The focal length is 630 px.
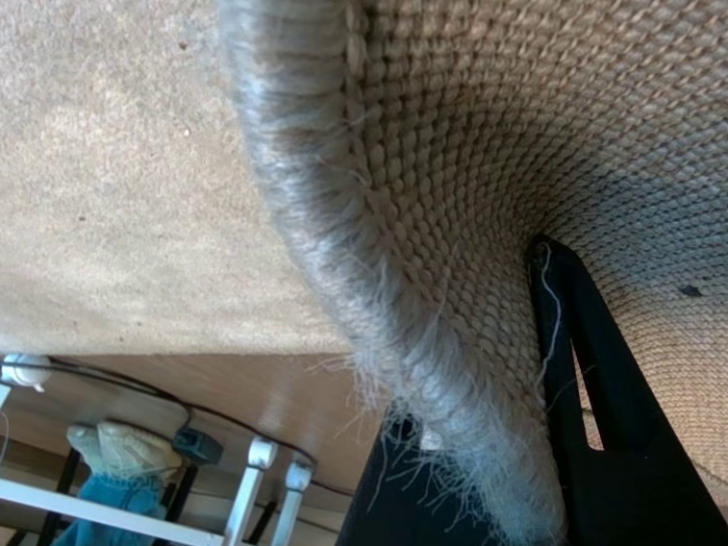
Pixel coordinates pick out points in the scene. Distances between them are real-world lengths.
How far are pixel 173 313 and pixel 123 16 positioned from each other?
0.337 meters

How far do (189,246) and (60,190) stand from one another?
0.078 m

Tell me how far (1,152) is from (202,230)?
0.359 feet

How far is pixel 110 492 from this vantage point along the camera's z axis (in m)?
1.244

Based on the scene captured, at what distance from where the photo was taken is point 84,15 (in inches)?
9.84

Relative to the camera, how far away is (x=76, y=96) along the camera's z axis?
299 millimetres

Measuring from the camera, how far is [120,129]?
1.034 ft

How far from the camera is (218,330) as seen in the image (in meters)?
0.555

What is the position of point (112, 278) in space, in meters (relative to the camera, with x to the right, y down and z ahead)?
(-0.190, 0.005, 0.508)

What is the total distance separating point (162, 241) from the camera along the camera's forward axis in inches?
16.61

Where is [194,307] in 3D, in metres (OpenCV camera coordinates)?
(-0.132, 0.028, 0.520)

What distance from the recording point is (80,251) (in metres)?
0.469

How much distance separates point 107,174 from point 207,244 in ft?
0.240

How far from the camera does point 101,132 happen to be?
1.054ft

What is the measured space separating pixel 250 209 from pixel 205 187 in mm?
25

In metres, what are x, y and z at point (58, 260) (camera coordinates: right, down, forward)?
(-0.226, -0.008, 0.501)

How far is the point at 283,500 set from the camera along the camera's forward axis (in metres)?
1.124

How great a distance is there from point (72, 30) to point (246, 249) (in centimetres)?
16.8
